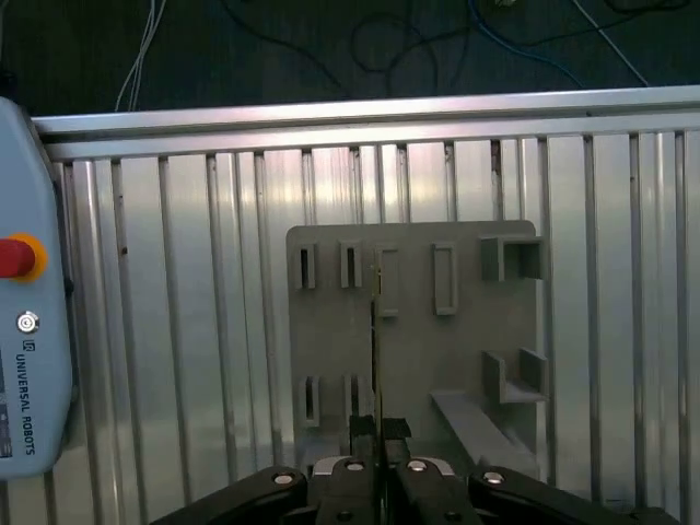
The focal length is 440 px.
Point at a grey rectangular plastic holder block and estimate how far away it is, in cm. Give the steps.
Position in the image: (523, 259)
Edge pixels: (481, 259), (545, 259)
Apparent size = 545 − 481 = 64 px
Real size ≈ 4.7 cm
Depth = focal length × real size / apparent size = 440 × 4.7 / 64 = 32.3 cm
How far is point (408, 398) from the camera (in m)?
0.365
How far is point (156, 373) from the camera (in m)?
0.366
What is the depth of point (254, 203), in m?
0.362
